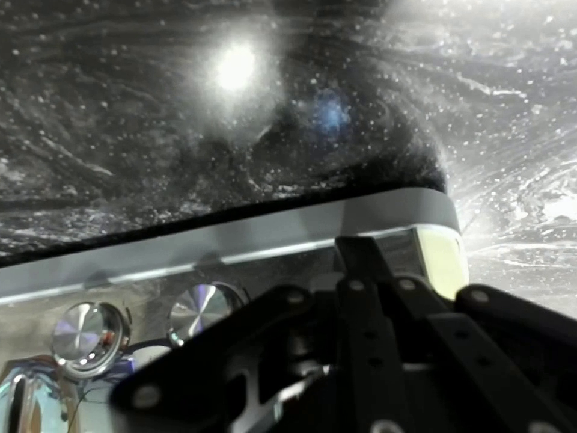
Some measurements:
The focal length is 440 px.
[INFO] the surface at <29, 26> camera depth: 12.3 centimeters
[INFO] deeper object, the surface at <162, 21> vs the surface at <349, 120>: the surface at <349, 120>
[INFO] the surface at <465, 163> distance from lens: 19.8 centimeters
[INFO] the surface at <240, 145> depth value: 17.3 centimeters
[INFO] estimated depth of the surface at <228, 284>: 19.0 centimeters
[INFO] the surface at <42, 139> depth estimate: 16.1 centimeters
